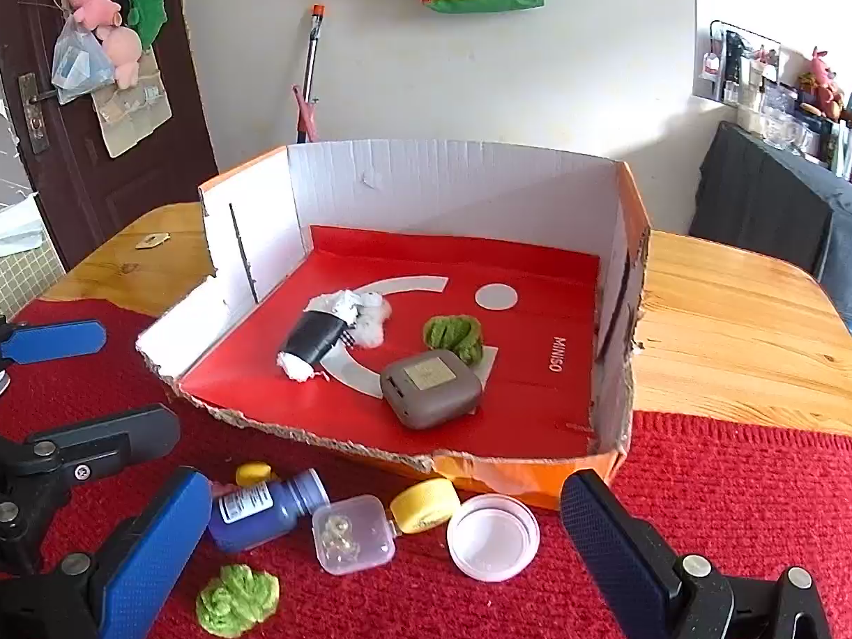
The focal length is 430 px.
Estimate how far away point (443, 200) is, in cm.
32.4
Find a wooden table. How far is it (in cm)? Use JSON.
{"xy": [735, 317], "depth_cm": 27.7}
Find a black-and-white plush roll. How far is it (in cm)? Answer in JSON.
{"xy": [328, 334], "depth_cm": 26.3}
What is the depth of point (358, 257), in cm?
37.9
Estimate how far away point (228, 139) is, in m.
1.51
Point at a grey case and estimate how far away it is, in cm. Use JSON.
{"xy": [431, 389], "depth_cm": 22.3}
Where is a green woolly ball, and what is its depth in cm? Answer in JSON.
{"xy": [454, 338], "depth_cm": 26.1}
